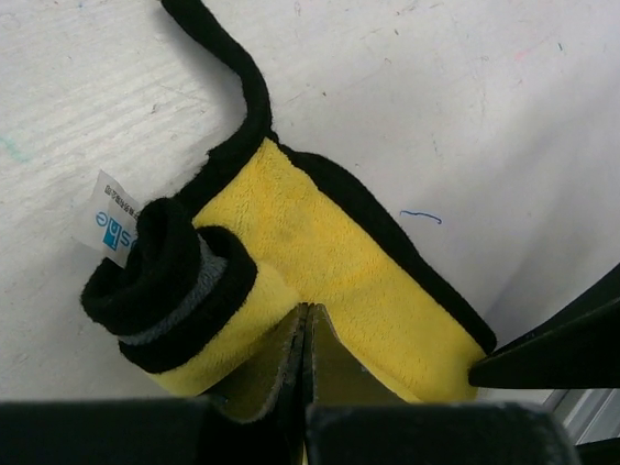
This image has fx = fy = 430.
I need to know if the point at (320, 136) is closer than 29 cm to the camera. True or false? true
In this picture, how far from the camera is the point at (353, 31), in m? The camera is 0.168 m from the point at (353, 31).
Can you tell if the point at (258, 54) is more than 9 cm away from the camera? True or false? true
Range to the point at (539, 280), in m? The depth is 0.222 m.
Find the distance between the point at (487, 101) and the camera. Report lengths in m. I'd estimate 0.201 m.
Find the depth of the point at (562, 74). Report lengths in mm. About 225 mm.
